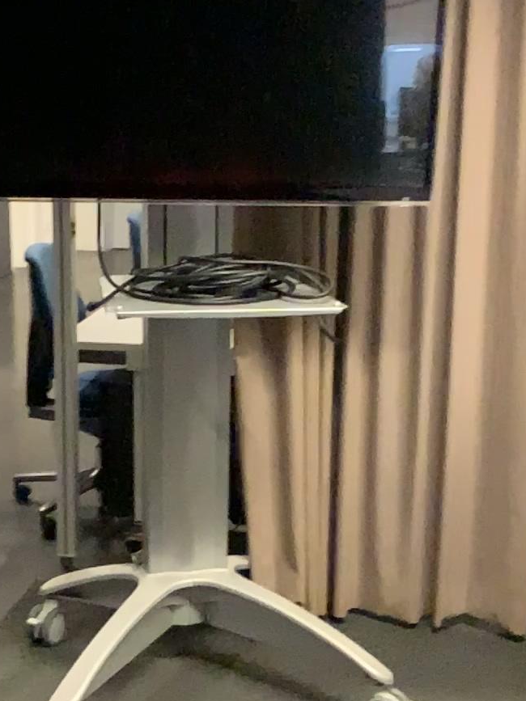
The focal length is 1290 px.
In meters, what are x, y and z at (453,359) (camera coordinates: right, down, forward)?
(0.50, 0.02, 3.43)

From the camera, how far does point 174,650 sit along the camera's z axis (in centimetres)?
343

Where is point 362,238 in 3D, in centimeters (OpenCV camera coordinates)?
(26, -29, 336)

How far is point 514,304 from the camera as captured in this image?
3388 mm

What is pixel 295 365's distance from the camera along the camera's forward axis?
3.46 m

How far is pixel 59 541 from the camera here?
11.6ft

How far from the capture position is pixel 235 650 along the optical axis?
133 inches

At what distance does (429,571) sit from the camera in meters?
3.58

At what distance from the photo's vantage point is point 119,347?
3.18 meters

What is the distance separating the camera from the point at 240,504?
3521 mm

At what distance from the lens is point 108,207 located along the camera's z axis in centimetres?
317

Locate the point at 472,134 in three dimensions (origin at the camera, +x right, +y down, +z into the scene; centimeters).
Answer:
(53, -55, 331)
